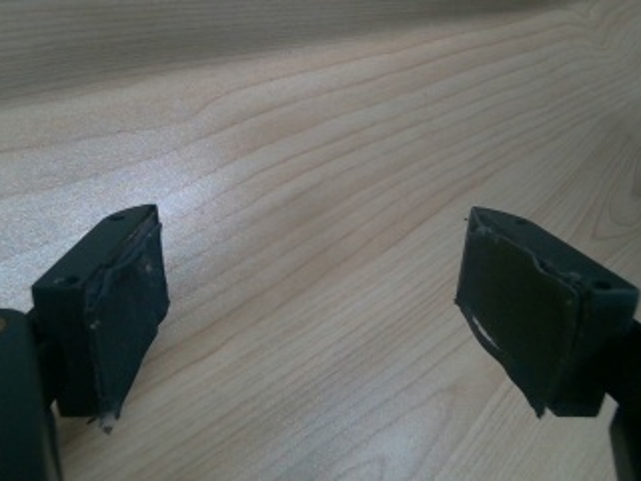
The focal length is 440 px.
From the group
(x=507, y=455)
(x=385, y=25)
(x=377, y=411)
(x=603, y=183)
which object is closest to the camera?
(x=377, y=411)

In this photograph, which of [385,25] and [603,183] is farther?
[603,183]

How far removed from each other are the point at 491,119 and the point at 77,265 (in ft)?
0.714

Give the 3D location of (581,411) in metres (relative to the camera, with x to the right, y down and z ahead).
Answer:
(0.047, 0.031, 0.081)

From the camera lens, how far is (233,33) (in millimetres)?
160

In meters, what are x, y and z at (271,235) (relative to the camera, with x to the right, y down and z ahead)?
(-0.016, -0.002, 0.140)

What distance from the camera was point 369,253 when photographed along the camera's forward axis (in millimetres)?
159

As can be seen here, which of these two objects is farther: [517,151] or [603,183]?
[603,183]

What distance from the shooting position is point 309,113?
0.546 feet

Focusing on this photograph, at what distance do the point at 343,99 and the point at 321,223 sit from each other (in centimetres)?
5.9

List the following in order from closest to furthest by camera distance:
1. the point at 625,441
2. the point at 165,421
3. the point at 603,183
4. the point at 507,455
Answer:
the point at 625,441
the point at 165,421
the point at 507,455
the point at 603,183

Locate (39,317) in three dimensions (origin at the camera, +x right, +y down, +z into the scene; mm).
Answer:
(-45, 12, 65)

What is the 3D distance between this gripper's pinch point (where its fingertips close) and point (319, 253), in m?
0.035

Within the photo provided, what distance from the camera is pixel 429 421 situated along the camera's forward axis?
14.8 cm

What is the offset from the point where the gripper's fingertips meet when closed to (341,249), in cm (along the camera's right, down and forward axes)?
(0.6, 0.1, 4.1)

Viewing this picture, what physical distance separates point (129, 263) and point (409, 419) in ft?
0.347

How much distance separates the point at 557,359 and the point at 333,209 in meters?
0.092

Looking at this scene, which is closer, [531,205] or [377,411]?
[377,411]

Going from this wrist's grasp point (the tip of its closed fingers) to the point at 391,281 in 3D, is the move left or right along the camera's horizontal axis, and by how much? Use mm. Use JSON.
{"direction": "right", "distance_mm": 24}

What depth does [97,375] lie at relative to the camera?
0.069 meters

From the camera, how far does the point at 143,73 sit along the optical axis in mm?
135

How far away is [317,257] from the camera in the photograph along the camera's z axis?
5.77 inches

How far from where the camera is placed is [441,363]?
0.520ft

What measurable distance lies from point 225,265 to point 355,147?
0.249 ft

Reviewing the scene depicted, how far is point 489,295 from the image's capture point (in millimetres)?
97

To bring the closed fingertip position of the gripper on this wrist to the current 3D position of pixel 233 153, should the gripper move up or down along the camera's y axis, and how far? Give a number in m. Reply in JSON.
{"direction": "up", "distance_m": 0.031}
